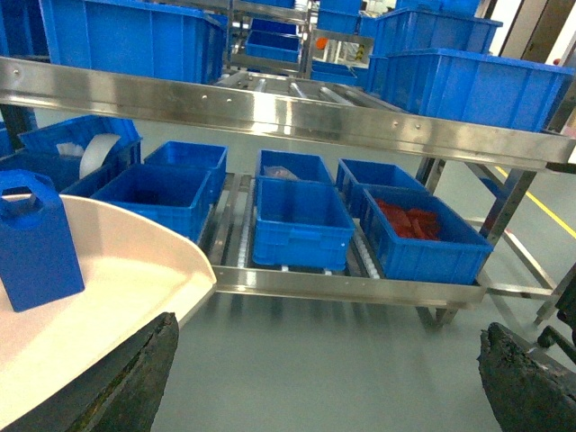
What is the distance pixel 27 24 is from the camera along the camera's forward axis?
891 millimetres

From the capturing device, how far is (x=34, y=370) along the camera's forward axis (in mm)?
219

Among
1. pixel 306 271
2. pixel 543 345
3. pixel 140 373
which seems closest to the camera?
pixel 140 373

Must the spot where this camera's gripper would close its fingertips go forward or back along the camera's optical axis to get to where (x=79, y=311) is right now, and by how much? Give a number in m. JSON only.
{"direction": "forward", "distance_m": 0.158}

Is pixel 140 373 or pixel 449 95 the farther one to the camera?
pixel 449 95

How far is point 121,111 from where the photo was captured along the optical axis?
2.809 ft

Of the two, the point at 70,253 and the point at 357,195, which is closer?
the point at 70,253

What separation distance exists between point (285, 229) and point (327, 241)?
142mm

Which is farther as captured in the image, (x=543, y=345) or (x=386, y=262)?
(x=543, y=345)

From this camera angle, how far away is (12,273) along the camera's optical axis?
23.7 cm

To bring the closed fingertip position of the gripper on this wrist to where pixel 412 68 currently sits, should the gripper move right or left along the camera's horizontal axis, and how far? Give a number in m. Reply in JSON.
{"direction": "right", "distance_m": 0.328}

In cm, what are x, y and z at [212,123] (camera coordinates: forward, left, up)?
(88.4, 20.3, 24.4)

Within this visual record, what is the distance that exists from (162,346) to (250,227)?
1393 millimetres

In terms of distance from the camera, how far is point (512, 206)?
129.7cm

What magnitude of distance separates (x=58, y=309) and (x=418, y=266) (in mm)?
1163

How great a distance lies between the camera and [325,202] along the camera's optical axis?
157.9cm

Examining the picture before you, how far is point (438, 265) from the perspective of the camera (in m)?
1.260

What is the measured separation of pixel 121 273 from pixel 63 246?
0.179ft

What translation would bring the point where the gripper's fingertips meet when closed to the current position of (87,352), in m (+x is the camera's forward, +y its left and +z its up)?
(0.132, 0.145, -0.062)

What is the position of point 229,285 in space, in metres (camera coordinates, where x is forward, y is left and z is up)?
(1.177, 0.213, -0.207)

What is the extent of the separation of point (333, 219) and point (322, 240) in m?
0.305

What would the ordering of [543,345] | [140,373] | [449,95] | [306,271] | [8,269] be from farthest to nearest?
[543,345] → [306,271] → [449,95] → [8,269] → [140,373]

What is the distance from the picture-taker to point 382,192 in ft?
5.343

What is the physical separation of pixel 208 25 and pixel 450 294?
3.714ft

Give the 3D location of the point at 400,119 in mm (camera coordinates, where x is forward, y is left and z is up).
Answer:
(922, -271, 266)

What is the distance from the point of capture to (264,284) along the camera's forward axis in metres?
1.182

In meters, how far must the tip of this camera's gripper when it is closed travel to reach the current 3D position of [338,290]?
1.140
